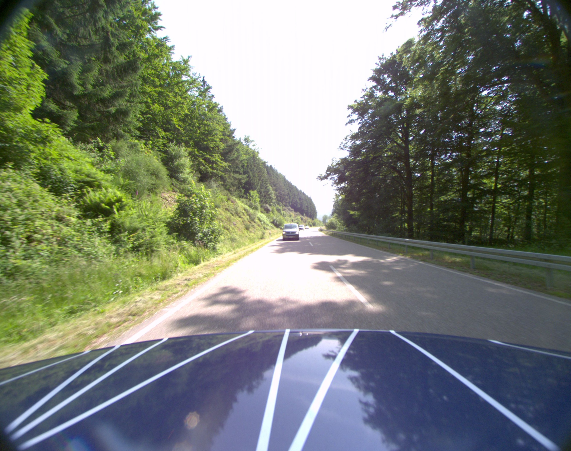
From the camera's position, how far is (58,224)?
256 inches

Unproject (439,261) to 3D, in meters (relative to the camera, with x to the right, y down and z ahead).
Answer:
(6.55, 1.54, 8.50)

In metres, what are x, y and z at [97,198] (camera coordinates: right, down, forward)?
(-7.27, -1.05, 8.00)

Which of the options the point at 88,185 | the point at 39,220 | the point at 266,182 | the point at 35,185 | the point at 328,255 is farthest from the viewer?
the point at 266,182

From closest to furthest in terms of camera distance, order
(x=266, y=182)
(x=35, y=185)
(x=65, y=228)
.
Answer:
(x=65, y=228)
(x=35, y=185)
(x=266, y=182)

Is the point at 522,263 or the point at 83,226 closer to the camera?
the point at 522,263

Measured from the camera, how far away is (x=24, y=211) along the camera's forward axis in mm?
5405

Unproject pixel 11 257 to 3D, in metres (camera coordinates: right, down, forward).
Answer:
(-6.34, 0.73, 4.80)

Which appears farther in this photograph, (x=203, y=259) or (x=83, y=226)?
(x=203, y=259)

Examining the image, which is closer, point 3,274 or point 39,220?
point 3,274

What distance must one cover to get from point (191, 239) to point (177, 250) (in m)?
1.77

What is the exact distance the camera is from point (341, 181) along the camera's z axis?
30204 millimetres

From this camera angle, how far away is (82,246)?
6340 millimetres

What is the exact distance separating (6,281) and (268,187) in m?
70.1

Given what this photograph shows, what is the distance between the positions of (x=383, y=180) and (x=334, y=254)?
1201 inches

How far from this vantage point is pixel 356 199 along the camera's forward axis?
30518 mm

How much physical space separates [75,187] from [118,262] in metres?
3.68

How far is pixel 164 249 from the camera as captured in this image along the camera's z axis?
868cm

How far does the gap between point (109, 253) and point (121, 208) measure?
2328 millimetres

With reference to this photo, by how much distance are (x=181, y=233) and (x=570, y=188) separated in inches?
887

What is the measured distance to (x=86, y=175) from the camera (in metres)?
8.23

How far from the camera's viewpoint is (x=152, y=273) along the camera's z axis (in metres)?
7.22

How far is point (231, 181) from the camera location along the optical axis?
3746 centimetres
